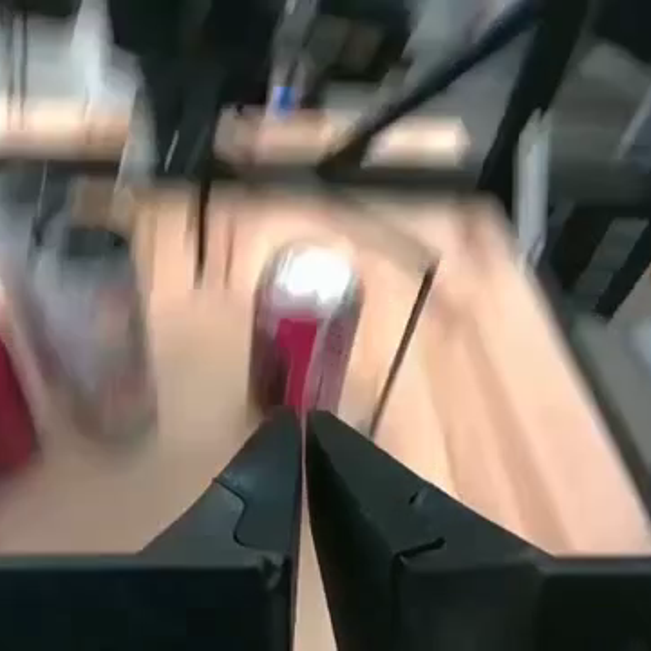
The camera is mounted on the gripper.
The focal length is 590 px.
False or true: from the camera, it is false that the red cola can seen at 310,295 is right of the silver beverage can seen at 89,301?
false
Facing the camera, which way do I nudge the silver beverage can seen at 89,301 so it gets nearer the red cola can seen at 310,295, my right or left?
left
